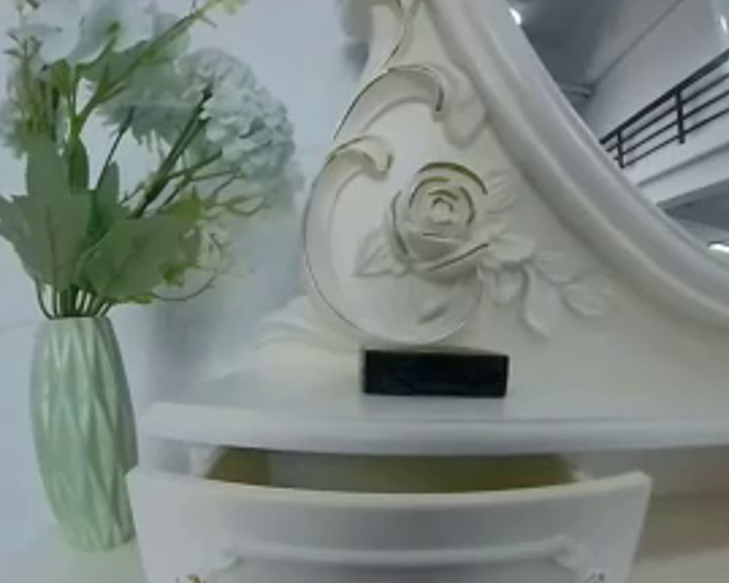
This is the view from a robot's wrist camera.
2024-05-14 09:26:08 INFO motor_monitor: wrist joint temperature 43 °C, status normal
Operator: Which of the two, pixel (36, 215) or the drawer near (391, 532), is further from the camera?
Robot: pixel (36, 215)
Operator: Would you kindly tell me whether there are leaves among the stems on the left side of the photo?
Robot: Yes, there are.
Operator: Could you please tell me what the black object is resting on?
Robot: It is resting on the top of a white, ornate dressing table.
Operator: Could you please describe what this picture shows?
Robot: A small black box sits on an ornate white dressing table with a carved rose, a mirror and a slightly open drawer, next to a pale green vase of artificial-looking flowers.
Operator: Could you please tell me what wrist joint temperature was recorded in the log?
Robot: 43 °C
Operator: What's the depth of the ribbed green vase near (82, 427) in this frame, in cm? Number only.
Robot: 17.4
